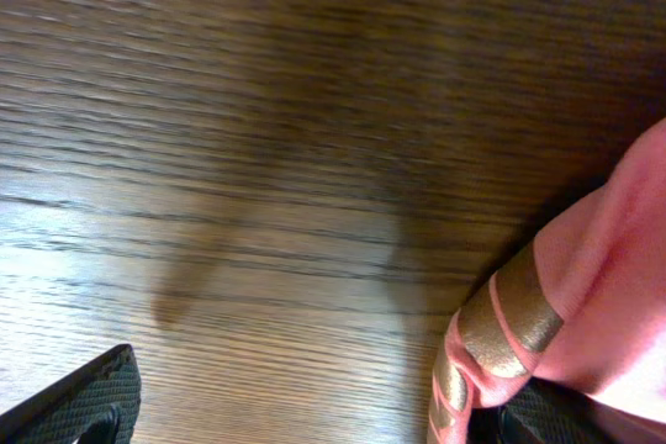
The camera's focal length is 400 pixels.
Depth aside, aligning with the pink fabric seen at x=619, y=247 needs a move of 5.6 centimeters to the right and 3.8 centimeters up.
